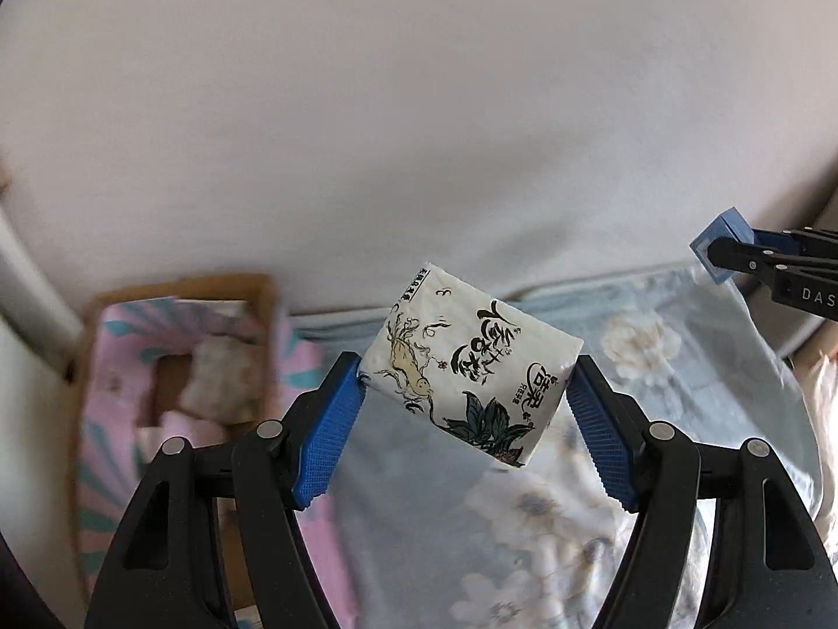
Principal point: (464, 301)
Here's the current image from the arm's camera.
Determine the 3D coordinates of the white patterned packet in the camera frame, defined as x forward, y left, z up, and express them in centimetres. 10.6, -0.1, -2.1
